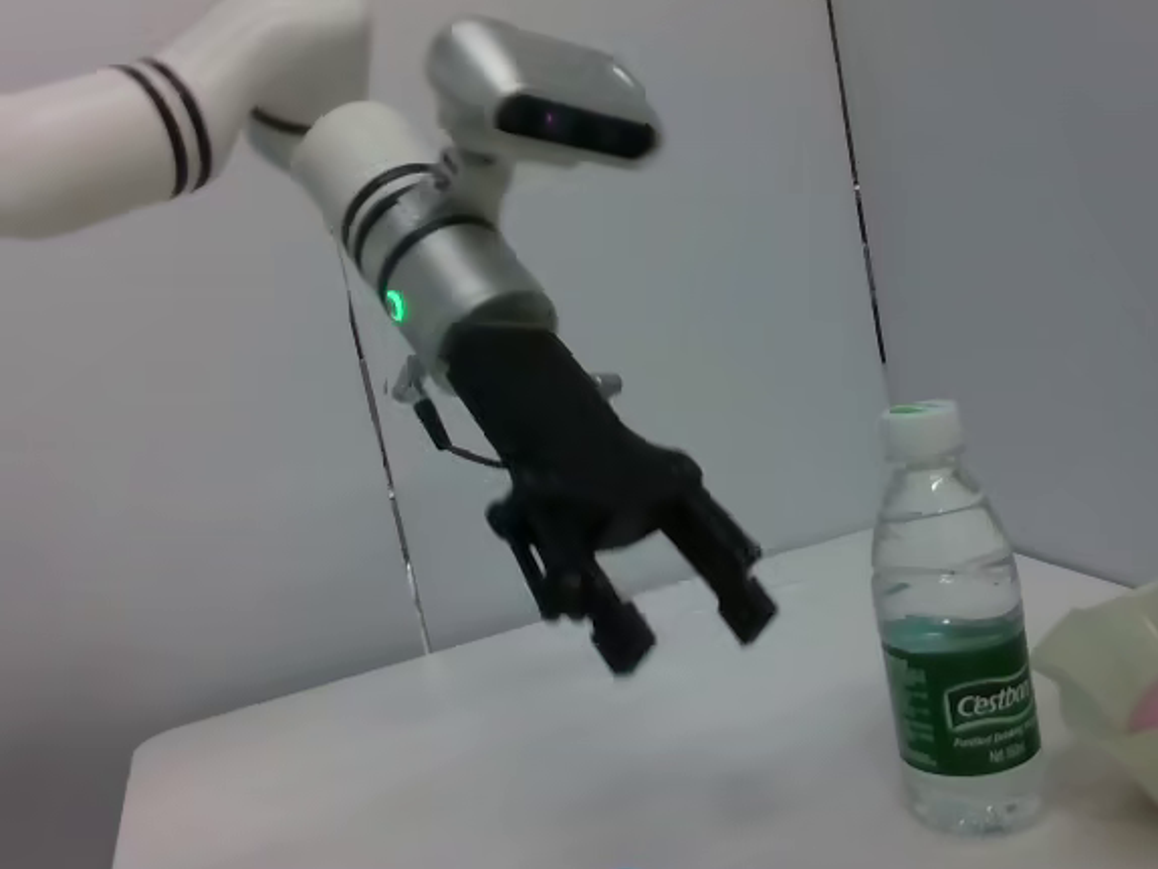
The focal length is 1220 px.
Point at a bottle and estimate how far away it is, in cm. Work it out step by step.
Location: (949, 591)
Opposite edges: (922, 404), (978, 834)
Size in the image = √((978 − 922)² + (834 − 404)²) = 434 px
Real size ≈ 17.8 cm
Distance from the camera = focal length × real size / size in the image = 1220 × 17.8 / 434 = 50.0 cm
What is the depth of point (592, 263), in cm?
91.9
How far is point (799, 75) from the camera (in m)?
0.948
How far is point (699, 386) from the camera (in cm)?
96.0
